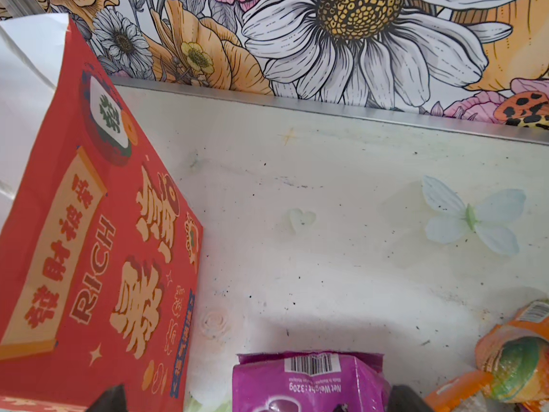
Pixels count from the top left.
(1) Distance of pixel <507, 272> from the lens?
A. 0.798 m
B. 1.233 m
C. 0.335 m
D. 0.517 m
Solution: C.
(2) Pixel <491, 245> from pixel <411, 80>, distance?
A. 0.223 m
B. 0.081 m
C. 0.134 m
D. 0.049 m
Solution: A.
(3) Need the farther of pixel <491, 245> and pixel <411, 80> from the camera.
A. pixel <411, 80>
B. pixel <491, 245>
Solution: A.
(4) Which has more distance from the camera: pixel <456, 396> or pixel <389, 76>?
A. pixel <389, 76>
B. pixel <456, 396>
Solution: A.
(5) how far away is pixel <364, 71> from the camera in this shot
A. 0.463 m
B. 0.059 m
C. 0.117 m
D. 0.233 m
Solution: A.
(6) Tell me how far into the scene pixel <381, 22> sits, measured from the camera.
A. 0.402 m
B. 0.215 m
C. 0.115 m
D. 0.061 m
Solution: A.
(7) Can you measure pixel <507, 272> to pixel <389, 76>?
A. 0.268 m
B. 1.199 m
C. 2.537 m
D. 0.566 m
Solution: A.
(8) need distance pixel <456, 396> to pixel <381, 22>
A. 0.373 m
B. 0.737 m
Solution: A.
